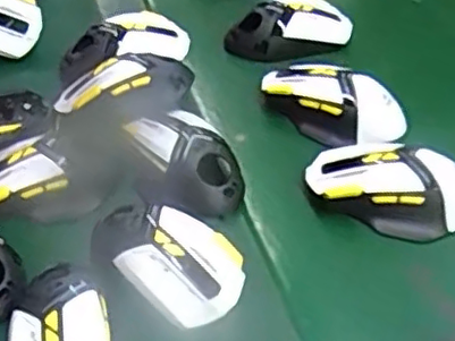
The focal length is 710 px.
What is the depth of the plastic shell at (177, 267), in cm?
47.4
